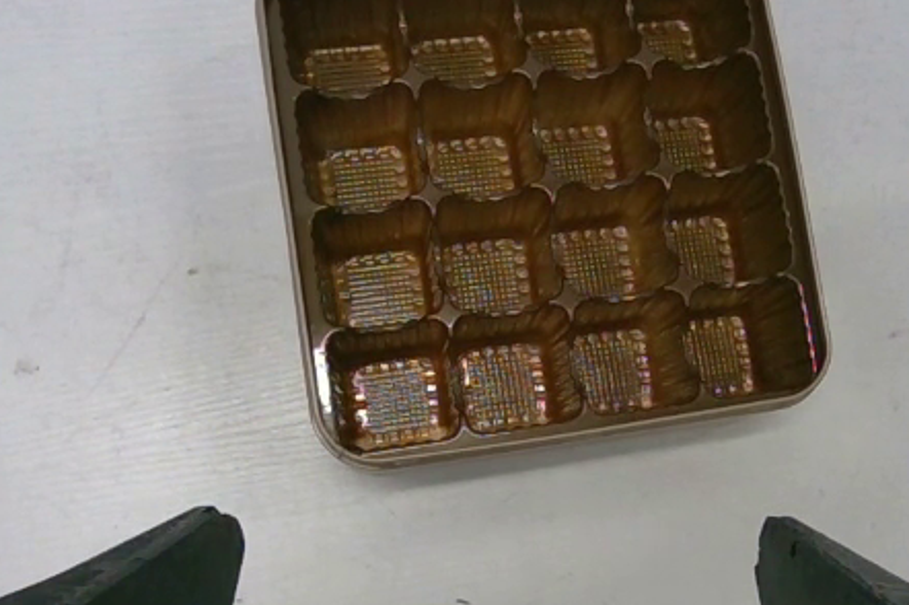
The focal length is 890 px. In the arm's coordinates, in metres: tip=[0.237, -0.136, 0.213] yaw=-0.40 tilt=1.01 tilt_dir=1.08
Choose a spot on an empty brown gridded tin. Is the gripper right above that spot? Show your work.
Empty brown gridded tin: pixel (541, 196)
Going straight down, the gripper lands at: (439, 535)
Offset right in the picture: about 0.035 m
Offset up in the picture: about 0.130 m
Picture right, in the arm's axes = (cos(yaw), sin(yaw)) = (cos(-0.40), sin(-0.40)) = (0.921, -0.389)
Picture up, in the arm's axes = (-sin(yaw), cos(yaw)) = (0.389, 0.921)
Move = offset right * picture right + offset up * picture up = 0.035 * (0.921, -0.389) + 0.130 * (0.389, 0.921) = (0.083, 0.106) m
New position = tip + move = (0.237, -0.136) + (0.083, 0.106) = (0.320, -0.030) m
Distance to move = sqrt(0.083^2 + 0.106^2) = 0.135 m
Lined up (within 0.02 m)? 0.135 >= 0.02, so no
